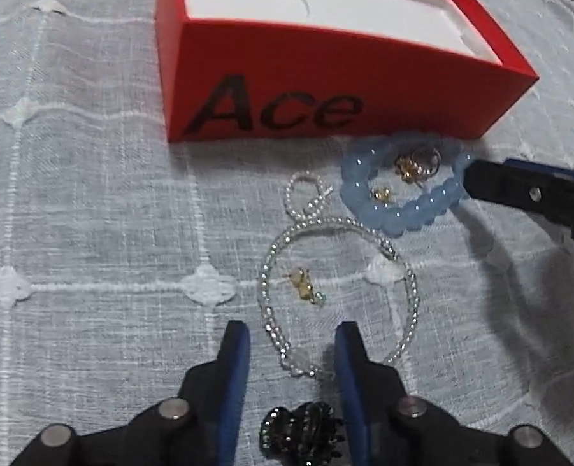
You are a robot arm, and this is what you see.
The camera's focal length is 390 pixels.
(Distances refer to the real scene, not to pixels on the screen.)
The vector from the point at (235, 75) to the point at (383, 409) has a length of 10.8 cm.
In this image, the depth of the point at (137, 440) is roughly 6.6 cm.
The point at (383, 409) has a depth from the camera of 7.8 cm.
